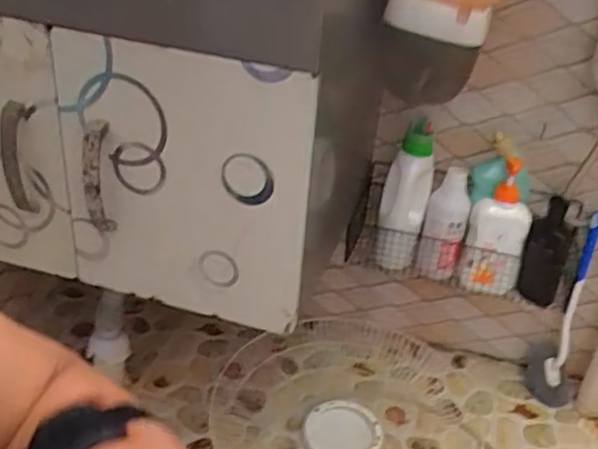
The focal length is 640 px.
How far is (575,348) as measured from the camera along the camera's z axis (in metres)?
1.170

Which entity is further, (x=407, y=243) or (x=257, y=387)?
(x=257, y=387)

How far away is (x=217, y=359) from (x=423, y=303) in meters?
0.398

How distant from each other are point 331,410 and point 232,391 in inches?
7.17

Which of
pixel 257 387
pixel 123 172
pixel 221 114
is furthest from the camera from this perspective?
pixel 257 387

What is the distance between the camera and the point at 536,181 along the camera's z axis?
103.0cm

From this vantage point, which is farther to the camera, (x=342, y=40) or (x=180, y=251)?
(x=342, y=40)

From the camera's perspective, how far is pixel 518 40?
947 millimetres

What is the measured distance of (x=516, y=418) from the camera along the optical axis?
111.3 cm

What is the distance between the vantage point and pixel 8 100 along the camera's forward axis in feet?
2.396

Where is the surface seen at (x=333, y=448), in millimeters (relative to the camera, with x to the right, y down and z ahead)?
(55, 353, 1014)

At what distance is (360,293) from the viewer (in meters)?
1.250

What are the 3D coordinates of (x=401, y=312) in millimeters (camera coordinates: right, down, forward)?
(198, 171, 1236)

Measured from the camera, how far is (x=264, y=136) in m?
0.647

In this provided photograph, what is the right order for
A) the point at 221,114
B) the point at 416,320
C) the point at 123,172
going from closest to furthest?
the point at 221,114
the point at 123,172
the point at 416,320

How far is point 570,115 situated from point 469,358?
19.42 inches

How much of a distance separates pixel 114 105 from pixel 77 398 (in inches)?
16.94

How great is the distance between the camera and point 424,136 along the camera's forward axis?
3.196ft

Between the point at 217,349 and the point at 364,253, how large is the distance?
1.127 feet

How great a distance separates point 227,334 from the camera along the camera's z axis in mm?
1235

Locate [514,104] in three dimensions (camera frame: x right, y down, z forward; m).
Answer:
(0.336, -0.187, 0.993)

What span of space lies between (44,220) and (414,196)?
1.821 feet

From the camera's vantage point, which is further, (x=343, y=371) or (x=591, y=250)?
(x=343, y=371)
